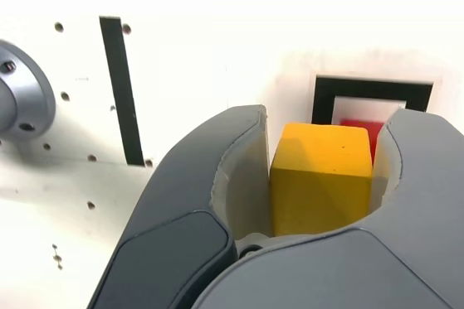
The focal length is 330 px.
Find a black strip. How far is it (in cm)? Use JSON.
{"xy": [111, 25], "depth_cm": 28.0}
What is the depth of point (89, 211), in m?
0.379
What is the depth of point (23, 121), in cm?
31.1
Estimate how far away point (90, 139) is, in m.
0.335
